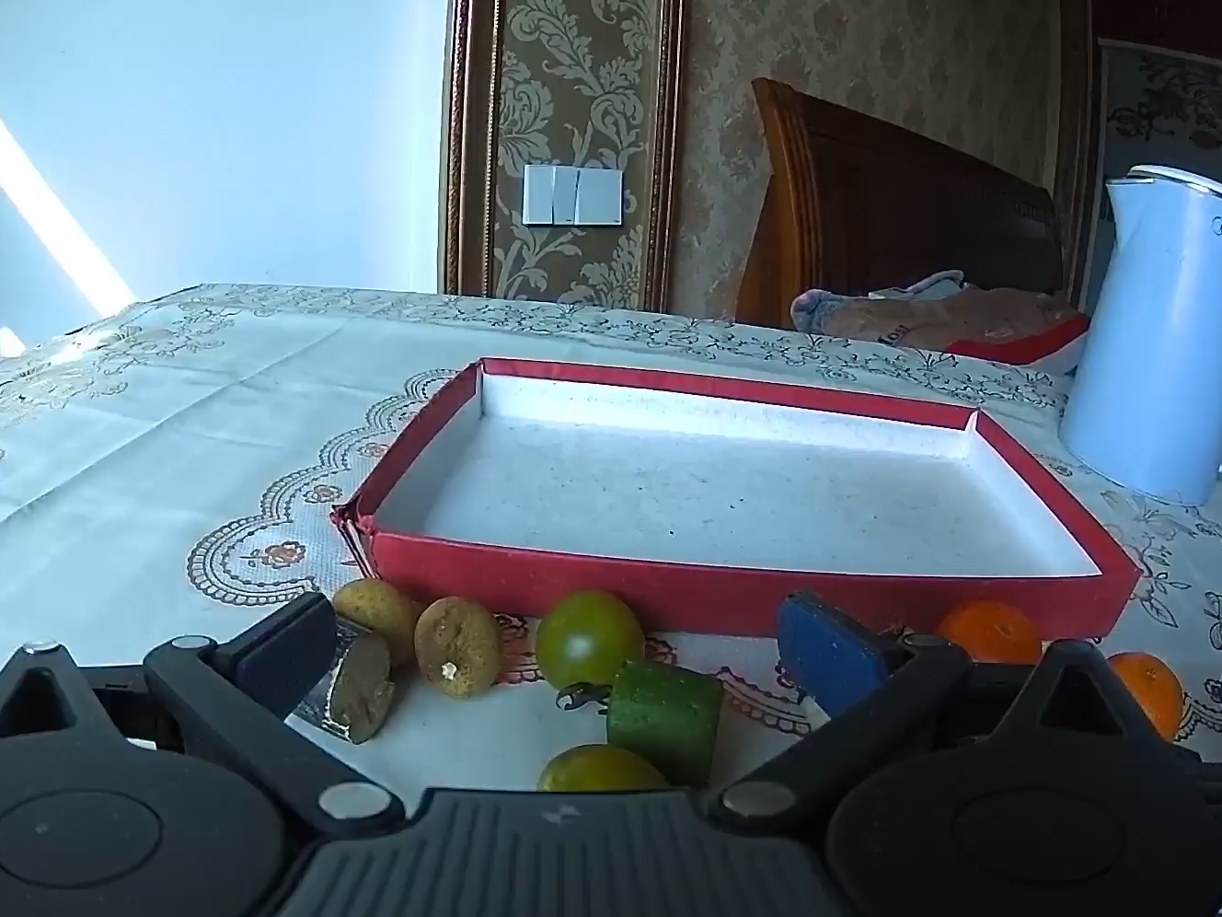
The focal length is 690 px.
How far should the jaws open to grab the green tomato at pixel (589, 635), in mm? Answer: 33 mm
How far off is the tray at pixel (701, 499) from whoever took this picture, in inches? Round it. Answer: 13 in
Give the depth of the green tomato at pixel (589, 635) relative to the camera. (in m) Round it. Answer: 0.20 m
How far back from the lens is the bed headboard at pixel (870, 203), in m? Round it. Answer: 1.32 m
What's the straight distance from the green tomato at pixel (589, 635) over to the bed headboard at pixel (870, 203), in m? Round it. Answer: 1.42 m
